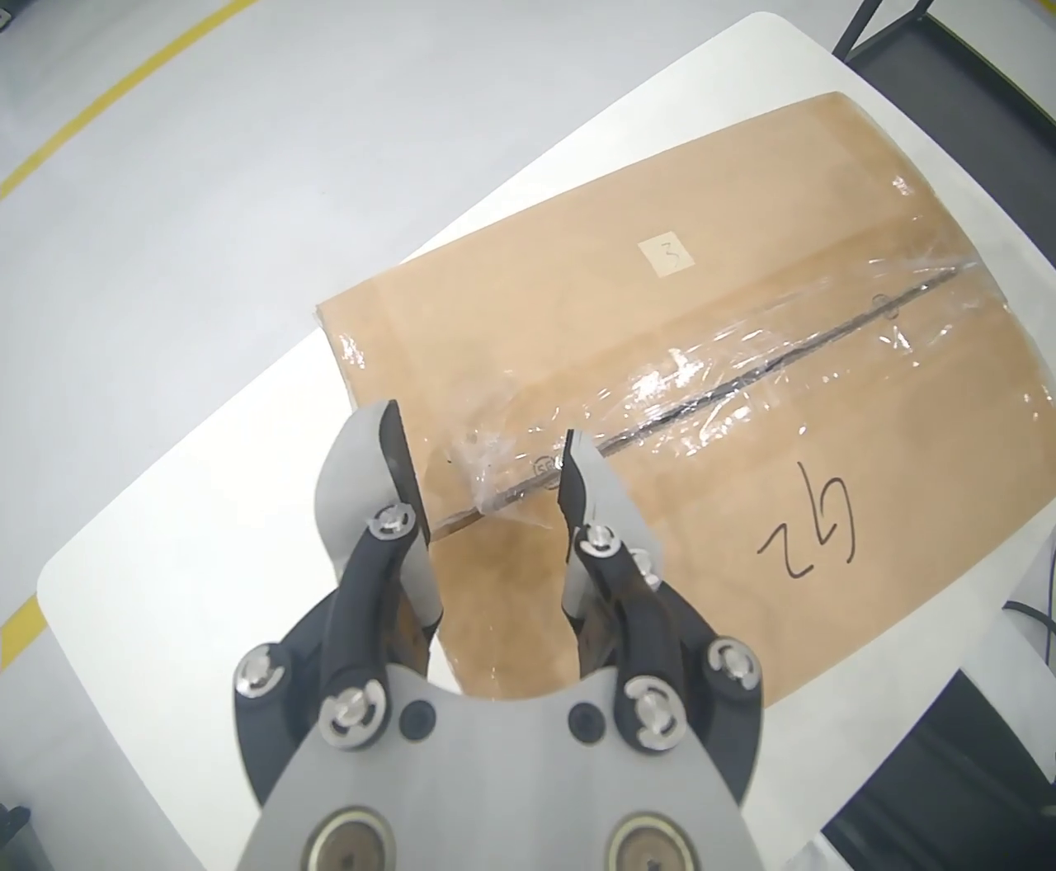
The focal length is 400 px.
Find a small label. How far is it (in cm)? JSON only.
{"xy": [668, 255], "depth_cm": 17.7}
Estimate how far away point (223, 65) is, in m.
1.224
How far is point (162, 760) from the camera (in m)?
0.293
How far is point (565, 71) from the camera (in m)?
1.139
